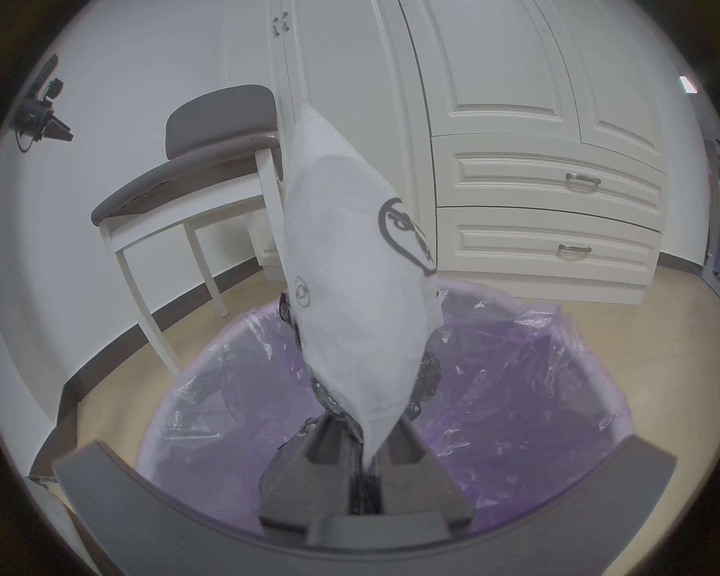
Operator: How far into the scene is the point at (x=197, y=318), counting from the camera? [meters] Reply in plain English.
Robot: The estimated depth of the point at (x=197, y=318) from the camera is 0.673 metres.
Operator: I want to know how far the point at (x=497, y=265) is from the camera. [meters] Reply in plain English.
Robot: The camera depth at the point at (x=497, y=265) is 0.471 metres.
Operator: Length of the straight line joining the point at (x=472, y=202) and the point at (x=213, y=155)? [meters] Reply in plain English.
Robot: The actual distance between the point at (x=472, y=202) and the point at (x=213, y=155) is close to 0.547 metres.
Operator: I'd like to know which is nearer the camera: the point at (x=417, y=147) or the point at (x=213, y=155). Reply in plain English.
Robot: Checking the point at (x=417, y=147) against the point at (x=213, y=155), the one with less depth is the point at (x=213, y=155).
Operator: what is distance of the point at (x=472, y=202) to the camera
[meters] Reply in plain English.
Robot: The camera's distance to the point at (x=472, y=202) comes out to 0.428 metres.
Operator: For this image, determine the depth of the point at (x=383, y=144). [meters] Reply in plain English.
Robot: The point at (x=383, y=144) appears at a camera distance of 0.444 metres.
